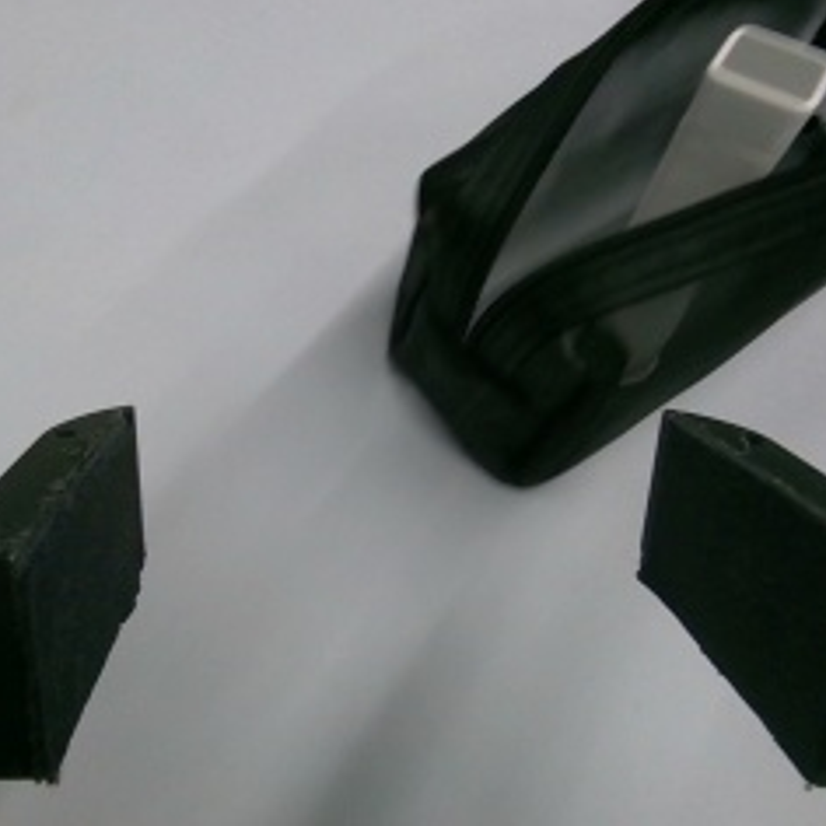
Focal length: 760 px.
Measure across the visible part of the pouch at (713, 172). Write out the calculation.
Actual span ≈ 7.2 cm
Endpoints: (606, 33), (807, 294)
Span in pixels = √((807 - 606)² + (294 - 33)²) = 329 px
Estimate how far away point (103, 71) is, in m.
0.276
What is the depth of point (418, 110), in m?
0.271
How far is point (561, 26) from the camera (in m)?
0.303
